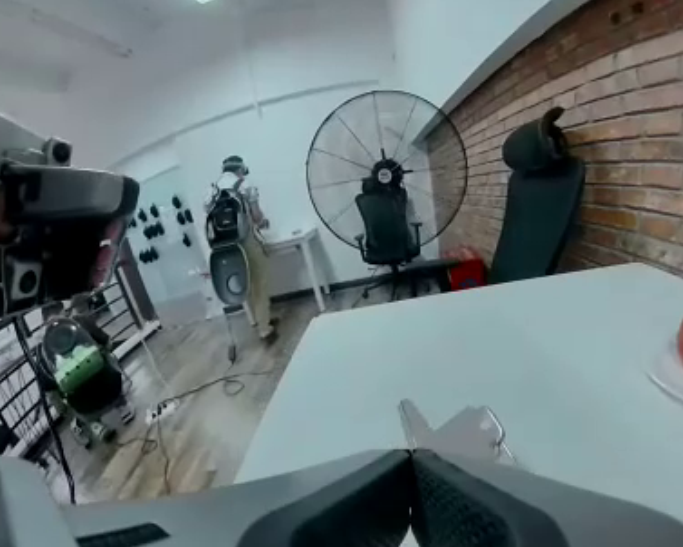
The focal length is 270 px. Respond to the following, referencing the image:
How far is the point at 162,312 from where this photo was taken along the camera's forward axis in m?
3.612

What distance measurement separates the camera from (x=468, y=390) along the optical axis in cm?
25.9

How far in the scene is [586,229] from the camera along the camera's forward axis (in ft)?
2.066

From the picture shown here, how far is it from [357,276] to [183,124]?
2551mm

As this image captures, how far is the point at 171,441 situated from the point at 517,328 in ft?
6.092

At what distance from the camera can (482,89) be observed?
1.150 metres

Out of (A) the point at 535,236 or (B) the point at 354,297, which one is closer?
(A) the point at 535,236

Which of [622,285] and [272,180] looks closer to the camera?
[622,285]

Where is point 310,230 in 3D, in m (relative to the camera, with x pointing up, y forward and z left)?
(0.409, 2.723, 0.298)

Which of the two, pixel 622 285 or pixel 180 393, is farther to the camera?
pixel 180 393

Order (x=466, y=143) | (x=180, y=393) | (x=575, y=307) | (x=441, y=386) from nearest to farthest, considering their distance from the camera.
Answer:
1. (x=441, y=386)
2. (x=575, y=307)
3. (x=466, y=143)
4. (x=180, y=393)

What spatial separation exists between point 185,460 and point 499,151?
85.78 inches

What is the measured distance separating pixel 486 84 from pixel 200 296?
11.732 feet

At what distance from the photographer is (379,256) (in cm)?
247.1

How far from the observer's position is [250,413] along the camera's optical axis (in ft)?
4.800

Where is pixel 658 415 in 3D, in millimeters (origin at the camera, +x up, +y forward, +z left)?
(-122, 124, -287)

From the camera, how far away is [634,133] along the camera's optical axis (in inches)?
15.45

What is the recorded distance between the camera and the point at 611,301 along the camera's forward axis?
1.068 ft

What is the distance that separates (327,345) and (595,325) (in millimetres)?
426

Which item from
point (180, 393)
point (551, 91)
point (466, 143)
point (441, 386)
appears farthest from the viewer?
point (180, 393)

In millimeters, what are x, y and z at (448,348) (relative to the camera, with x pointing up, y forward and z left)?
(-102, 348, -145)

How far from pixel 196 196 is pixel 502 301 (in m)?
3.378

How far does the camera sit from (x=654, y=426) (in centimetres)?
11.8
